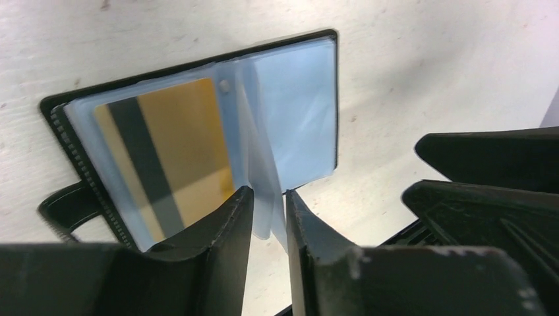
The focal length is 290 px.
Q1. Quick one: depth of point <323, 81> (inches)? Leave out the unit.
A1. 7.1

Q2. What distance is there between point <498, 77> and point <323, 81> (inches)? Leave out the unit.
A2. 11.2

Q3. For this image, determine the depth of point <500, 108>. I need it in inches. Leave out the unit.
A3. 14.8

